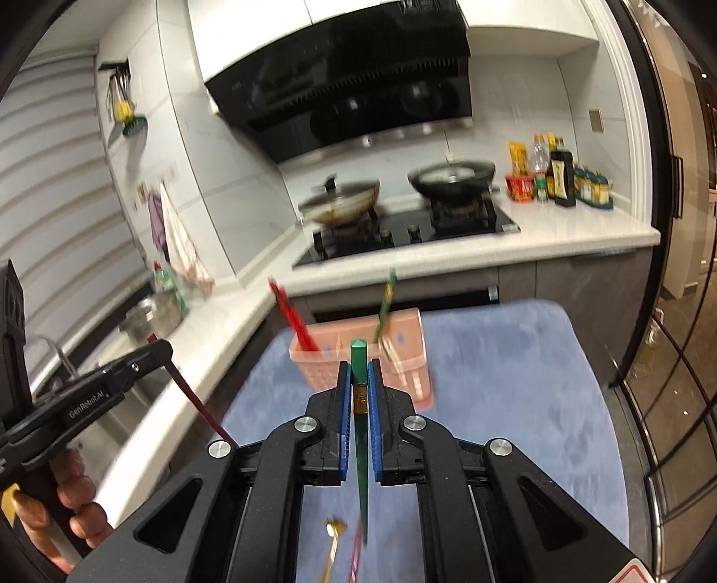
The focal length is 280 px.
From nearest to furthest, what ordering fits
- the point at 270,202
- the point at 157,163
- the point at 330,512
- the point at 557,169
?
the point at 330,512
the point at 157,163
the point at 557,169
the point at 270,202

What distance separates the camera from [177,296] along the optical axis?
92.8cm

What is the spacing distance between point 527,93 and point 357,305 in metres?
1.18

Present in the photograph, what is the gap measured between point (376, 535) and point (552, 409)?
30.4 centimetres

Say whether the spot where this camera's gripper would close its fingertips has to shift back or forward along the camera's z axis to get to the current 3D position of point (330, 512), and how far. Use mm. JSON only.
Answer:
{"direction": "forward", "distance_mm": 167}

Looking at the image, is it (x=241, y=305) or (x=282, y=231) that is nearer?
(x=241, y=305)

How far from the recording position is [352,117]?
0.93 meters

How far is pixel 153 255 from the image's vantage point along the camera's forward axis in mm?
907

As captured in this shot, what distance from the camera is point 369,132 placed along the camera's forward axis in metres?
0.99

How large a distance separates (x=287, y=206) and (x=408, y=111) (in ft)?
2.35

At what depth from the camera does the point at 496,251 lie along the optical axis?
0.66 metres

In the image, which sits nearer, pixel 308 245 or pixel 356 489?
pixel 356 489

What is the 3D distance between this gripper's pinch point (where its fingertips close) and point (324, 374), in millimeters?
271

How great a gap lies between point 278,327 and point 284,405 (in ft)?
1.33

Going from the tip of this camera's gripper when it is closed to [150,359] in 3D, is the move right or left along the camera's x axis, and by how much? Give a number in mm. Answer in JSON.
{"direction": "left", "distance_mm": 144}

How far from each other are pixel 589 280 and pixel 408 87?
2.969ft

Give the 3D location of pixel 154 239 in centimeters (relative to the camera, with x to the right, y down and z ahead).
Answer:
(-74.6, -22.5, 78.9)

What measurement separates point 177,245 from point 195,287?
0.21 m

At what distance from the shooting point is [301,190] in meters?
1.26

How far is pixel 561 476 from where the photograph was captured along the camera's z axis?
231 millimetres

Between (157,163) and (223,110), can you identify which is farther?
(223,110)

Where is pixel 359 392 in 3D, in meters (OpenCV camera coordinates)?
(0.000, 0.040, 0.120)

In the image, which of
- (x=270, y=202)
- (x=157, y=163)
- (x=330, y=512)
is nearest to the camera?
(x=330, y=512)

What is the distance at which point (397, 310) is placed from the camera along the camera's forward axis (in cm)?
83.4

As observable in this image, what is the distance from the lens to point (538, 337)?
44.1 cm

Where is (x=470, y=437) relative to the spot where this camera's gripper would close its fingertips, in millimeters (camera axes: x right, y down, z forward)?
(155, 156, 209)

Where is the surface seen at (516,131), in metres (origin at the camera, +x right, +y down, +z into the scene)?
(0.682, -0.744, 0.903)
